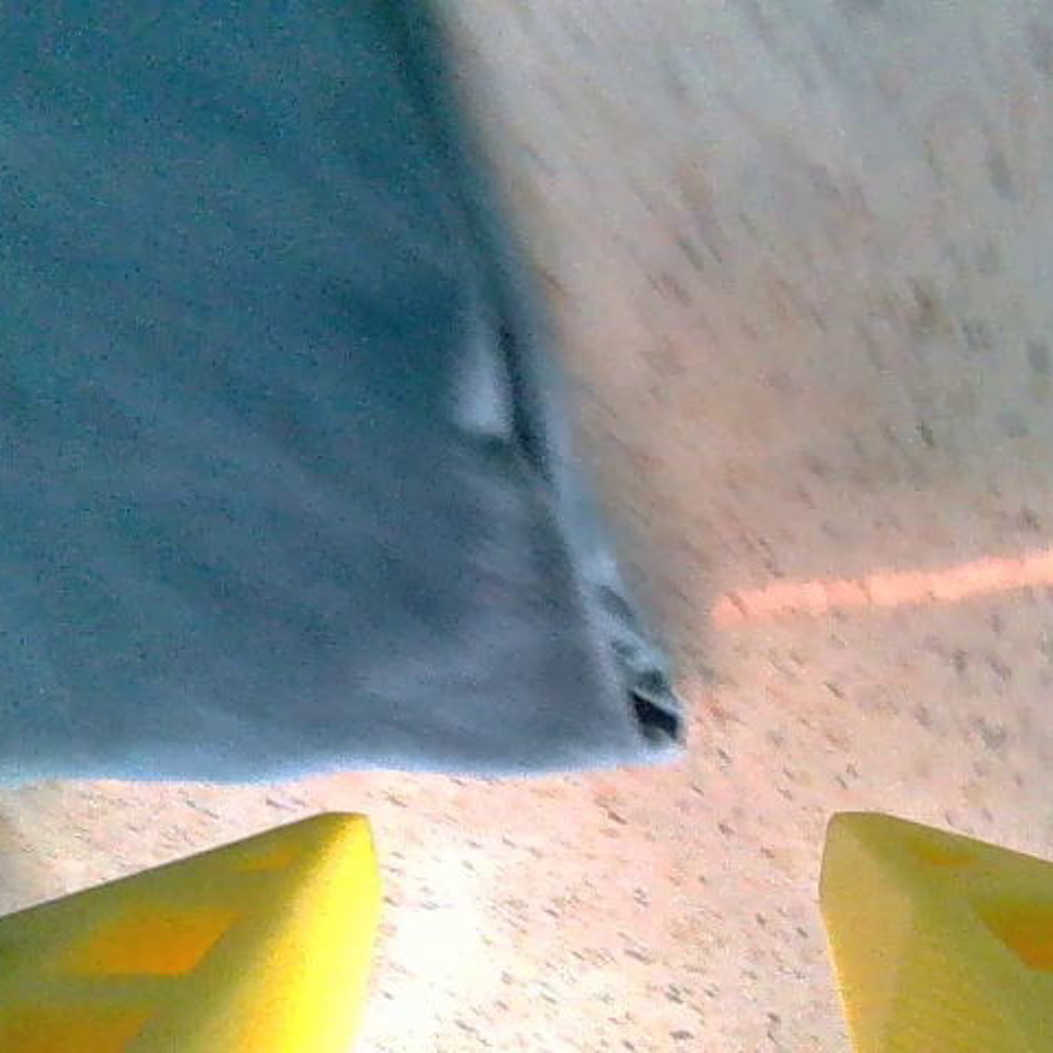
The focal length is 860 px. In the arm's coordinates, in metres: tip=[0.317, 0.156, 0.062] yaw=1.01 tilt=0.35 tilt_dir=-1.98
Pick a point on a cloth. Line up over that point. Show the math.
Cloth: at (238, 514)
Where the gripper would land: (707, 597)
Error right in the picture ≈ -0.070 m
Error up in the picture ≈ 0.014 m
Picture right, in the arm's axes = (cos(yaw), sin(yaw)) = (cos(1.01), sin(1.01)) = (0.532, 0.847)
Picture up, in the arm's axes = (-sin(yaw), cos(yaw)) = (-0.847, 0.532)
Move = error right × picture right + error up × picture up = -0.070 × (0.532, 0.847) + 0.014 × (-0.847, 0.532) = (-0.049, -0.052) m
New position = tip + move = (0.317, 0.156) + (-0.049, -0.052) = (0.268, 0.104) m
Length of the move = √((-0.049)² + (-0.052)²) = 0.071 m
Lined up before the move (within 0.02 m)? 0.071 ≥ 0.02, so no
